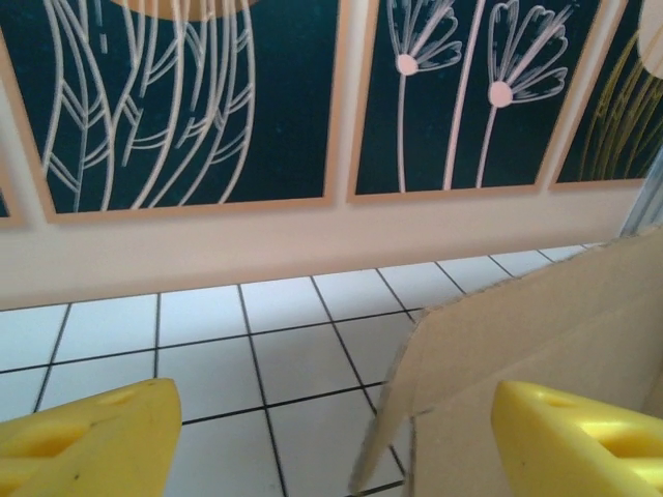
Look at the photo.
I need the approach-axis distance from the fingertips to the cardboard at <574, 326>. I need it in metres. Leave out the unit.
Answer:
0.089
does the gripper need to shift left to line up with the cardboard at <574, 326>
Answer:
no
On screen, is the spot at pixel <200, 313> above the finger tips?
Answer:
yes
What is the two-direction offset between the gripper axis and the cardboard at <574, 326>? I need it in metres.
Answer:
0.115 to the right / 0.046 down
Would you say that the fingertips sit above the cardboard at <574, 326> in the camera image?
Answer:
no
